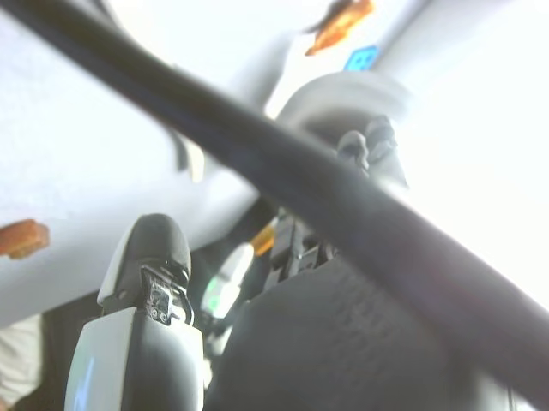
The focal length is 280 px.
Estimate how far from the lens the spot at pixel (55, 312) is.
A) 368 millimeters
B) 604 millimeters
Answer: B
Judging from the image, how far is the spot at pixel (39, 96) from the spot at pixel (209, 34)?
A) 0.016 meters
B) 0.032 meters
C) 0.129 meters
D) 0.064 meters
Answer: C
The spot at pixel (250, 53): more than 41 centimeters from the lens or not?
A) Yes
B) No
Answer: B
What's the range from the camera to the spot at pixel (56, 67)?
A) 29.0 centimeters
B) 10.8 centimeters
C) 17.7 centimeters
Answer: C
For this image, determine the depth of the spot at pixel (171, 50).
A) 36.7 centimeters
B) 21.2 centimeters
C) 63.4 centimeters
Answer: B
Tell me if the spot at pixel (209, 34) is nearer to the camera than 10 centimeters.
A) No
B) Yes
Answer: A
